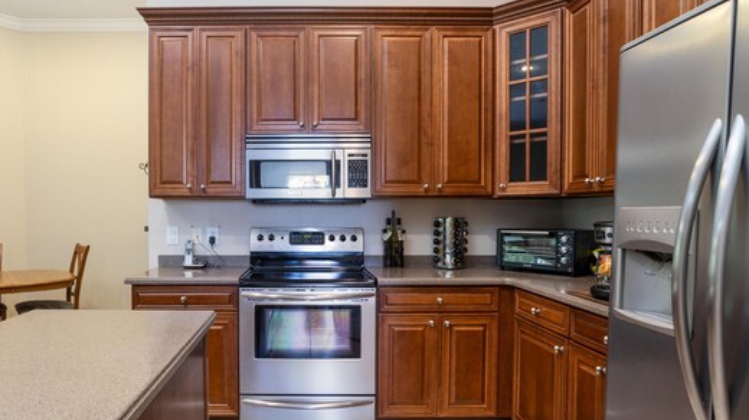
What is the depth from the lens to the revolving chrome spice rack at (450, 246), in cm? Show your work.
Edges: (450, 216), (450, 269)
Actual span parallel to the image plane ≈ 36.2 cm
Span in pixels = 269 − 216 = 53 px
Focal length ≈ 440 px
Depth = focal length × actual span / span in pixels = 440 × 36.2 / 53 = 300.5 cm
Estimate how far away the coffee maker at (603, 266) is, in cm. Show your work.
Edges: (604, 220), (600, 300)
Actual span parallel to the image plane ≈ 37.3 cm
Span in pixels = √((604 − 600)² + (300 − 220)²) = 80 px
Depth = focal length × actual span / span in pixels = 440 × 37.3 / 80 = 205.2 cm
